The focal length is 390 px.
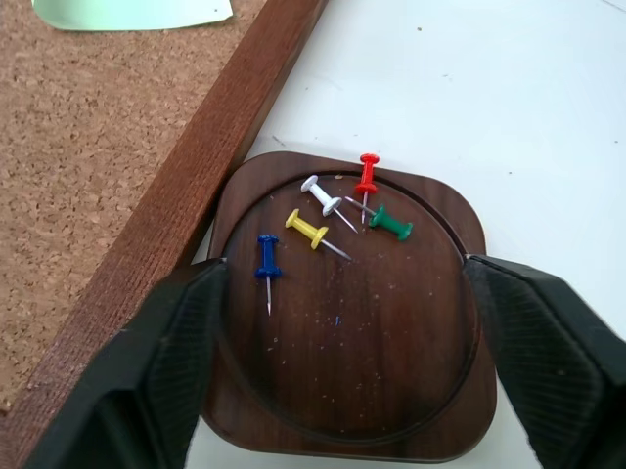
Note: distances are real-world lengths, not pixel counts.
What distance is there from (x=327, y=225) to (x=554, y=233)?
9.8 cm

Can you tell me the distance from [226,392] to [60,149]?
8.5 centimetres

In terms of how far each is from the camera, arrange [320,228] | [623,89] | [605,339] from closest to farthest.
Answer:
[605,339], [320,228], [623,89]

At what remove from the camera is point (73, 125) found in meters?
0.116

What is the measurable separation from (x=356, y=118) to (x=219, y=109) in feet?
0.184

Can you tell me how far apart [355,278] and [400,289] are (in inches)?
0.58

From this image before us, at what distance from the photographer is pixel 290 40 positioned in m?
0.142

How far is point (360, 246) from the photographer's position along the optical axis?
0.122 m

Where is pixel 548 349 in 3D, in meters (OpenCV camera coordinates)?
(0.043, 0.021, 0.068)

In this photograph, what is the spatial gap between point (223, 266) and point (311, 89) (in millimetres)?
87

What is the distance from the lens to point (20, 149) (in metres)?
0.110

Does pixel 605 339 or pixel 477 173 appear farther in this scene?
pixel 477 173

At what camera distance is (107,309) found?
0.320ft

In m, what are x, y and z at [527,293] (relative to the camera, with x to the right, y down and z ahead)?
(0.043, 0.012, 0.076)

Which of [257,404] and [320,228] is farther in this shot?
[320,228]

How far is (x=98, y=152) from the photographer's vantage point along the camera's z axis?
114 millimetres

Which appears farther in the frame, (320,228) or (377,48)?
(377,48)

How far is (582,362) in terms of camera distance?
0.060 meters

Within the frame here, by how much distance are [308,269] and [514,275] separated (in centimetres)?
5.6

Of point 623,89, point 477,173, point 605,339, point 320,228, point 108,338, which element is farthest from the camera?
point 623,89

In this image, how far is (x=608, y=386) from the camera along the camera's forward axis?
56 mm

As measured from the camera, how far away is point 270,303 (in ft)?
0.361

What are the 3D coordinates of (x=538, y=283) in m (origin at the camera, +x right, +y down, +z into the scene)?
(0.046, 0.010, 0.076)
